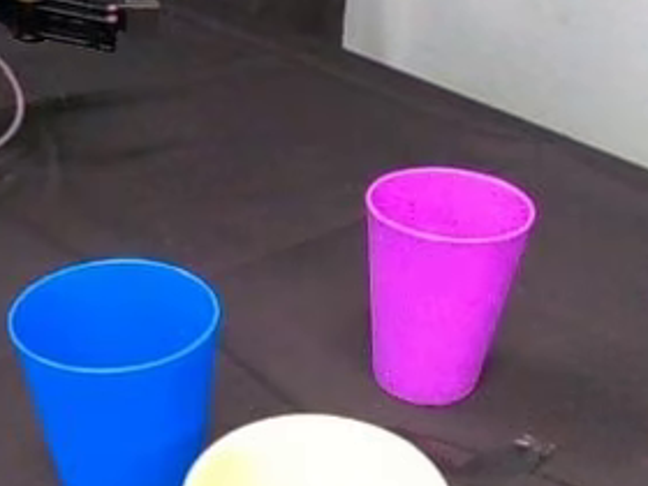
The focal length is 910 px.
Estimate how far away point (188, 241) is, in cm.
48.6
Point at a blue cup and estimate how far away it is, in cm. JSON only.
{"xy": [114, 334], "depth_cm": 31.5}
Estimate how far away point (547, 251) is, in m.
0.485
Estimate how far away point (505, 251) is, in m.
0.330
